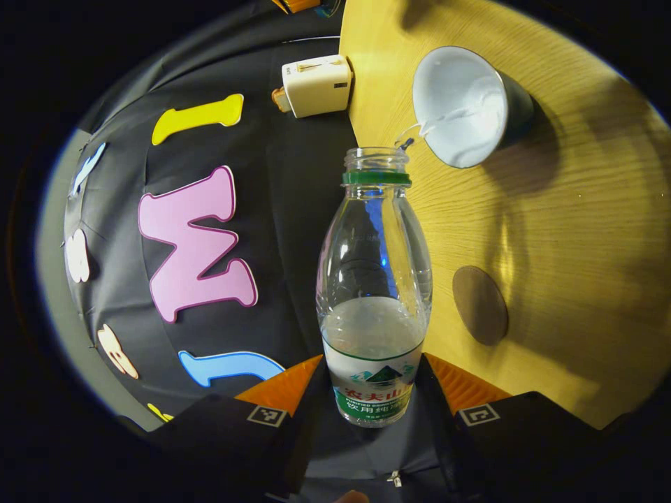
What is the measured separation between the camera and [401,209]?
9.1 centimetres

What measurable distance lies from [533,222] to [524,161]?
0.041m

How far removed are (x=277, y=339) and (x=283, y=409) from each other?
411 millimetres

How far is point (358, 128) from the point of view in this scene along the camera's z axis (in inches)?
18.20

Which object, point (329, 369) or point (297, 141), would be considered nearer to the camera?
point (329, 369)

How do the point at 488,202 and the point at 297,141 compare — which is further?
the point at 297,141

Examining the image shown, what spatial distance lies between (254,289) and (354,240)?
0.403 m

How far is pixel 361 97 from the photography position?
1.249 ft

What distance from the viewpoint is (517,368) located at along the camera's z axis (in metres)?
0.110

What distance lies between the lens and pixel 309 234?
0.479 meters

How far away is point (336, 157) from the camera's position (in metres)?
0.506

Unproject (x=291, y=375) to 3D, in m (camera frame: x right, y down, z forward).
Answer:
(-0.028, 0.079, 0.108)

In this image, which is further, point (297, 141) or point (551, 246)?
point (297, 141)

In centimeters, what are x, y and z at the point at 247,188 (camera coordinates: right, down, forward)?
(-20.2, -15.6, 45.8)

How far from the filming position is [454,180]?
163 millimetres

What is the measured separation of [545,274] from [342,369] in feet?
0.423

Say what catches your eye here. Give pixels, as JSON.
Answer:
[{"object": "teacup", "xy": [462, 104]}, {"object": "clear water bottle", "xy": [373, 279]}, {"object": "round brown coaster", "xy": [479, 305]}]

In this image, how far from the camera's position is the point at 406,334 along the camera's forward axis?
0.091 m
